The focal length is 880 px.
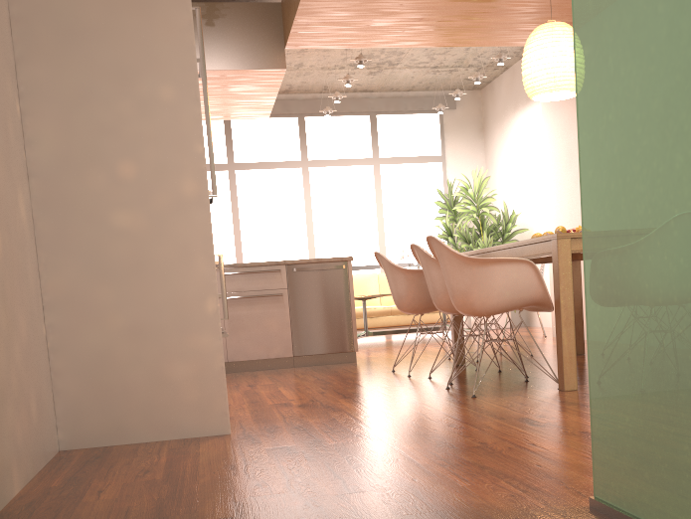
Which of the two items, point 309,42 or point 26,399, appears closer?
point 26,399

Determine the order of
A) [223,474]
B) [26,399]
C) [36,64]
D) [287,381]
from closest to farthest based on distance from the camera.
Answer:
[223,474] < [26,399] < [36,64] < [287,381]

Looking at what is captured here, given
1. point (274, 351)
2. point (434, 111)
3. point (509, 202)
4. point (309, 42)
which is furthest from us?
point (434, 111)

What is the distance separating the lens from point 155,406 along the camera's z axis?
3.79m

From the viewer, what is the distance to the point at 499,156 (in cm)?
1249

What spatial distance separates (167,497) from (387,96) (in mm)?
10796

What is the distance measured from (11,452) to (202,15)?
234 inches

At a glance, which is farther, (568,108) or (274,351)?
(568,108)

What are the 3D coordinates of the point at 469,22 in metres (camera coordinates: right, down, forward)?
(1.06, -1.98, 7.77)

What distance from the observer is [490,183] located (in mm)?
12909

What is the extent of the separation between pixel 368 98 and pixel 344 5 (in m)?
5.69

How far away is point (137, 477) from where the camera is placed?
2.98 meters

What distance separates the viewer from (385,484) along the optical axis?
8.40 feet

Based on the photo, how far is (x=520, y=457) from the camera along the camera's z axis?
9.20 ft

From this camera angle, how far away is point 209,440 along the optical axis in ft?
12.1

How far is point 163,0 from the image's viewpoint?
3.89m

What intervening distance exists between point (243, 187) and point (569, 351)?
858 centimetres

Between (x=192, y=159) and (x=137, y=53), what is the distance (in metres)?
0.48

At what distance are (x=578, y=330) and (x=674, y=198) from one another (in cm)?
504

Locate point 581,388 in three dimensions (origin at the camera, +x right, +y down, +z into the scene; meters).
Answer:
(1.24, 0.67, 4.53)

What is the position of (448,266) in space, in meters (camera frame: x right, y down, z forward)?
(0.55, 0.04, 4.67)

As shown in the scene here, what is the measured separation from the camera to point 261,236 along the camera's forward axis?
41.1 feet

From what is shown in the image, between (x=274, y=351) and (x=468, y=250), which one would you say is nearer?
(x=274, y=351)
